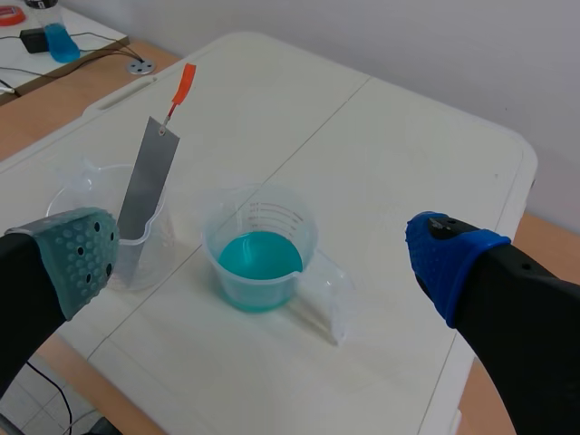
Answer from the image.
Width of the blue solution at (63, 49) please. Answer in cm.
5.9 centimeters

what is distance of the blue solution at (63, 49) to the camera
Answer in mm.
901 millimeters

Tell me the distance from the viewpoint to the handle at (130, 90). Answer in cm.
53.7 centimeters

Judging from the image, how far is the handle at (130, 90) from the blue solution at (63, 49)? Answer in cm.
55.4 centimeters

